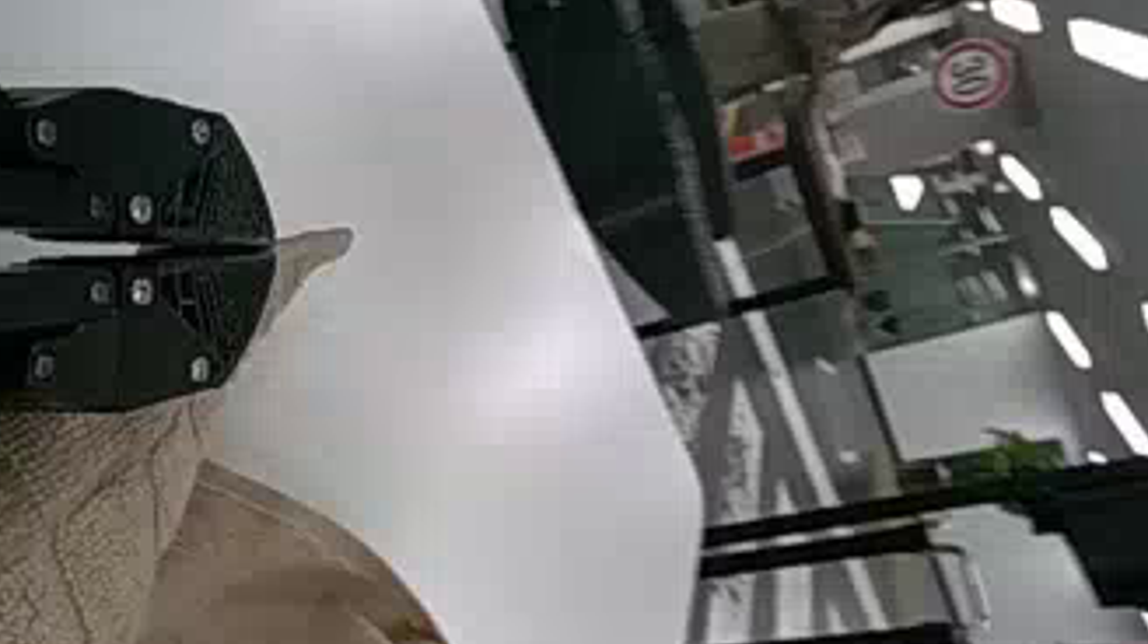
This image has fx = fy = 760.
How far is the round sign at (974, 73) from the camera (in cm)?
458.2
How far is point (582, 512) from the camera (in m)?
0.493
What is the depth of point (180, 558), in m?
0.238
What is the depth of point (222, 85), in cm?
32.6
